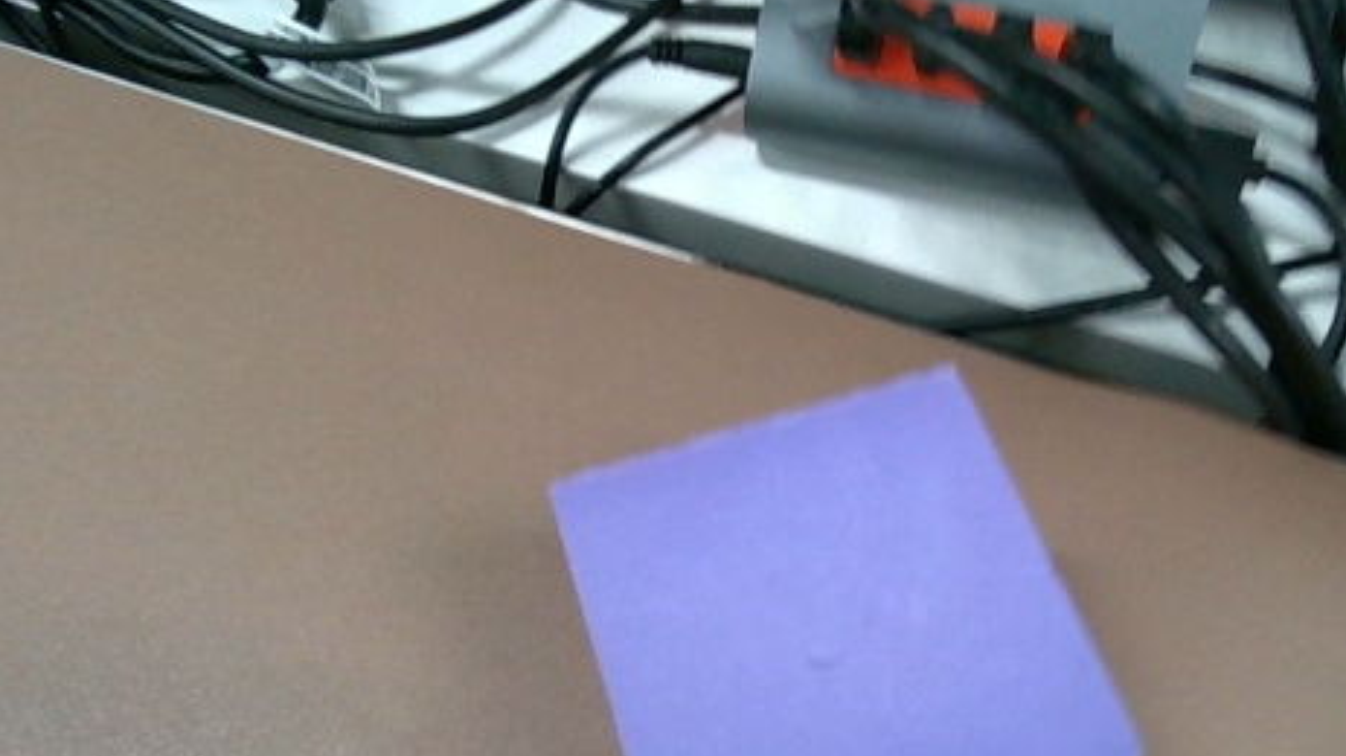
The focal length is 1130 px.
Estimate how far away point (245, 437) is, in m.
0.220
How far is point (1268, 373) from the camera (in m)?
0.214
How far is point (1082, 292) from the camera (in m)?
0.257
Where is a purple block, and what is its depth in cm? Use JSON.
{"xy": [861, 693], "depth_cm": 14.0}
